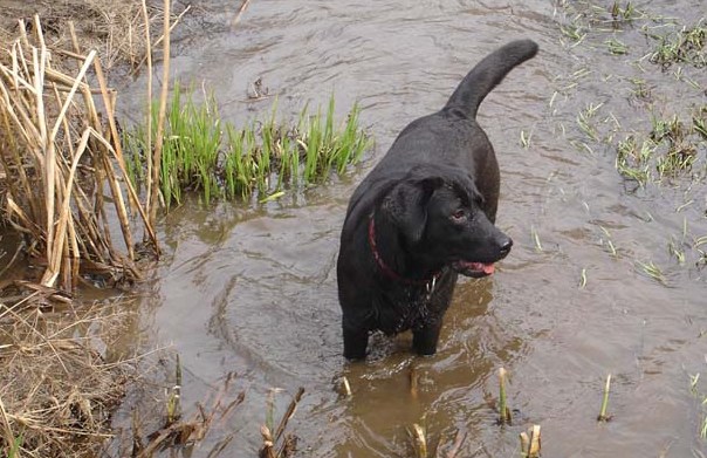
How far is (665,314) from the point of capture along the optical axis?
16.3 feet

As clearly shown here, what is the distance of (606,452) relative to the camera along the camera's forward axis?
4066 millimetres

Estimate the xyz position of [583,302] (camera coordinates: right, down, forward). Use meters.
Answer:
(1.28, 0.41, 5.12)

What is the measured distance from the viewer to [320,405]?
440 centimetres

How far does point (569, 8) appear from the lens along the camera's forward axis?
28.1 feet

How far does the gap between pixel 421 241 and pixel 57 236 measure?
1.85m

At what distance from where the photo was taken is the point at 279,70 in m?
7.66

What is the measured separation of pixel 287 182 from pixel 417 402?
2227mm

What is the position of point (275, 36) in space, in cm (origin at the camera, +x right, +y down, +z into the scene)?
(-69, -171, 817)

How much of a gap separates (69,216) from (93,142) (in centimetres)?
43

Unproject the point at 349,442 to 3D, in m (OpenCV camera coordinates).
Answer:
(-0.02, 0.98, 4.21)

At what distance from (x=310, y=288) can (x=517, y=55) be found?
6.03 ft

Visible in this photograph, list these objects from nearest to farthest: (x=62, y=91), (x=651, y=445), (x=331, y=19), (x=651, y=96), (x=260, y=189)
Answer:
1. (x=651, y=445)
2. (x=62, y=91)
3. (x=260, y=189)
4. (x=651, y=96)
5. (x=331, y=19)

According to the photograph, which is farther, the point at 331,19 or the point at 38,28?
the point at 331,19

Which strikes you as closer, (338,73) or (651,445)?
(651,445)

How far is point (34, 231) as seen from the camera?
4949 mm

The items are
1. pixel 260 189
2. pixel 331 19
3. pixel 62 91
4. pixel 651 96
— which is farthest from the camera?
pixel 331 19

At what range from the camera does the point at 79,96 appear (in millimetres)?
6574

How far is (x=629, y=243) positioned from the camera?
18.4 feet

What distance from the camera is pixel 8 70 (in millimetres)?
4383

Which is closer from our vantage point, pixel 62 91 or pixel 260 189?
pixel 62 91

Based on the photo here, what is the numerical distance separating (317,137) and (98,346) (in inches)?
80.0

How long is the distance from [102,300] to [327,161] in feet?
6.12
